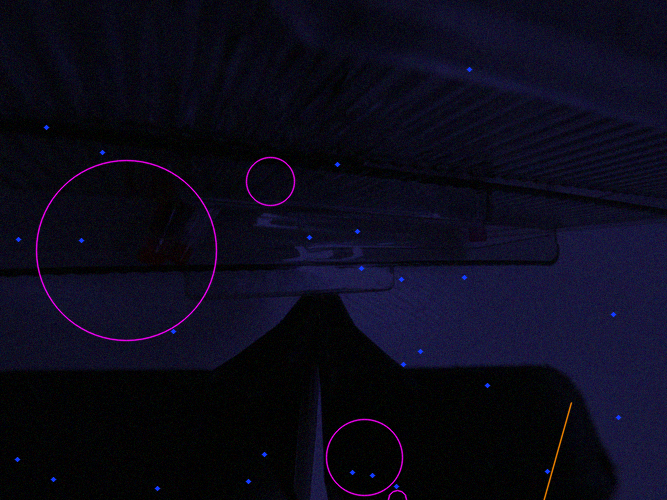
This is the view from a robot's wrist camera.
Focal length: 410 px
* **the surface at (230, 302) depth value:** 0.174 m
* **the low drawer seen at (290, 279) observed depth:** 0.181 m
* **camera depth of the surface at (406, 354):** 0.209 m
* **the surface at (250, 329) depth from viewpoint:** 0.177 m
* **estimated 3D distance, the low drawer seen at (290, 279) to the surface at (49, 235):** 0.093 m
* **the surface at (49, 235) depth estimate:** 0.148 m
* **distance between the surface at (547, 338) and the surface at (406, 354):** 0.103 m
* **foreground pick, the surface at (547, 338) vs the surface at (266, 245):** The surface at (266, 245)
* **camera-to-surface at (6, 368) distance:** 0.142 m
